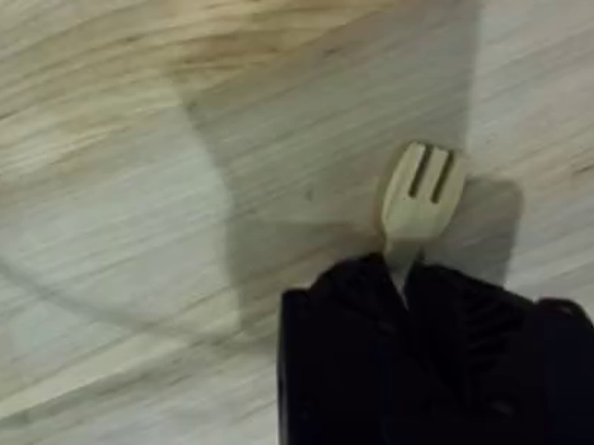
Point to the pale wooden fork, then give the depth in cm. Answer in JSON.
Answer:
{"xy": [422, 193], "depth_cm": 20.4}

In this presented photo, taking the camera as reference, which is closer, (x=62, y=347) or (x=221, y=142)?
(x=221, y=142)

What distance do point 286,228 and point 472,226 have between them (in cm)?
7.1

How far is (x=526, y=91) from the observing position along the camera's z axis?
186mm

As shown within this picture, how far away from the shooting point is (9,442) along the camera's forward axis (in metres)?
0.237

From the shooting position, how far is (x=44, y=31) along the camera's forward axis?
0.552 ft

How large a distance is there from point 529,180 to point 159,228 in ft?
0.452

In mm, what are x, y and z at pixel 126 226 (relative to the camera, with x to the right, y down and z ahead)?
(-64, 2, 197)

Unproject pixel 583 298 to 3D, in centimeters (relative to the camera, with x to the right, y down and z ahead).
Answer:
(11.6, 3.1, 22.2)

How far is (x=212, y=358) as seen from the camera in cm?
22.4

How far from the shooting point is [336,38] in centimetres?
17.5

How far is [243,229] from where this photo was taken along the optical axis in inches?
7.90

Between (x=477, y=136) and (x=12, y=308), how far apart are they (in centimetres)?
19.1

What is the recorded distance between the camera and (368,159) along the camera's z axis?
0.629 feet

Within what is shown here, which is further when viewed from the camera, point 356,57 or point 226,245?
point 226,245

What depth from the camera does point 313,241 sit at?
8.05 inches

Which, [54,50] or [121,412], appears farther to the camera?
[121,412]

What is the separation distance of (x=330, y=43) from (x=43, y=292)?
14.5 cm
